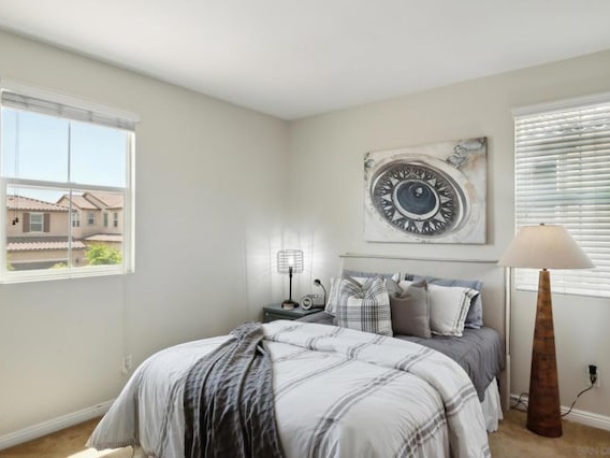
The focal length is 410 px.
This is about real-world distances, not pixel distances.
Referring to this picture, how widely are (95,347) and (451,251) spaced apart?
2863 mm

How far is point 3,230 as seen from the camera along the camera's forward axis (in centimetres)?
258

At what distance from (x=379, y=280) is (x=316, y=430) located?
1651 mm

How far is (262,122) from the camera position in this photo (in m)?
4.30

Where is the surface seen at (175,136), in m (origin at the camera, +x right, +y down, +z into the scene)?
(-1.09, -0.78, 3.49)

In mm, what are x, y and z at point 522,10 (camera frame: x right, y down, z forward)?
(1221, -1226, 2272)

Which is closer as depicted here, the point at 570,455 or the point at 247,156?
the point at 570,455

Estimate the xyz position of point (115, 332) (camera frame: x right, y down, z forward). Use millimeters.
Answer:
(-1412, 773, 3095)

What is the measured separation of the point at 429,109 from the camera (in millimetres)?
3561

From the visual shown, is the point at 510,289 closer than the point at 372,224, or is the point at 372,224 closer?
the point at 510,289

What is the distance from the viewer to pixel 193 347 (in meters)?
2.40

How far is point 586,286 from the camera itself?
2844 millimetres

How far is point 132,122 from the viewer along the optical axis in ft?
10.4

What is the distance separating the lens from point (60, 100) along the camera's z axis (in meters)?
2.79

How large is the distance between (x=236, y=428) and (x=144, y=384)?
0.75 m

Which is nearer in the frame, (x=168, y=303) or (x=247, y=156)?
(x=168, y=303)

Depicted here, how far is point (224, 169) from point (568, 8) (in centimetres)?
285

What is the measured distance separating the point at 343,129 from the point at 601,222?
2.35 meters

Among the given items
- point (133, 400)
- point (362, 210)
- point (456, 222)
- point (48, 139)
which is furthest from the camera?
point (362, 210)

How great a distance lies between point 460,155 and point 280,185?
1935 mm

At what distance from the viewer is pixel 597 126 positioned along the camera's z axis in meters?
2.82

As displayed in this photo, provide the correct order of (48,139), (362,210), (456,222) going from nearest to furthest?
(48,139) < (456,222) < (362,210)

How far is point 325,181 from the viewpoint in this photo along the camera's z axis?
4273 millimetres
